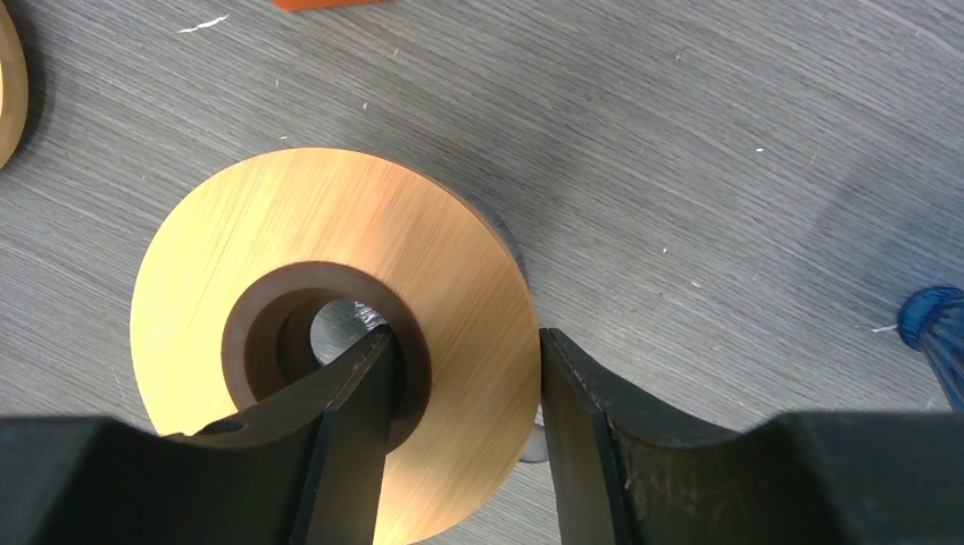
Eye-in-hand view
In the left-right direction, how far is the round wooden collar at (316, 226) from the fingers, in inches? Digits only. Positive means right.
-1.5
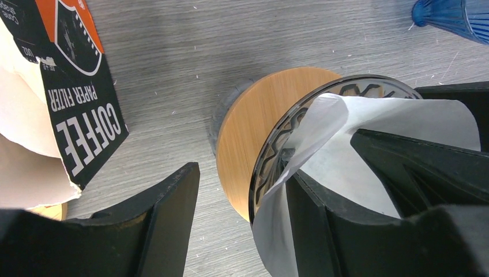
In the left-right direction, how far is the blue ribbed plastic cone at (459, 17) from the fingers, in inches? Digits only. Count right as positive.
7.8
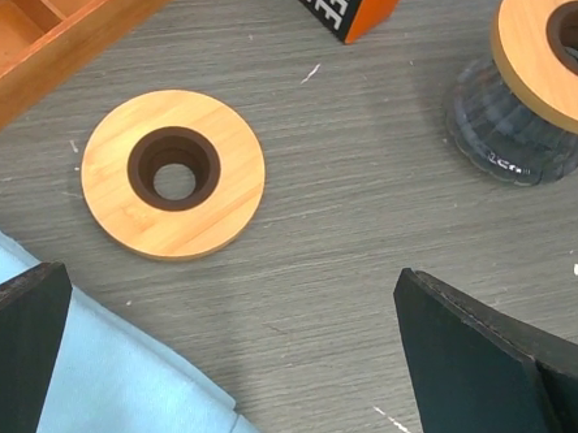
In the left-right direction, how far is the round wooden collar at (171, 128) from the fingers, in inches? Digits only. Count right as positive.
-1.7
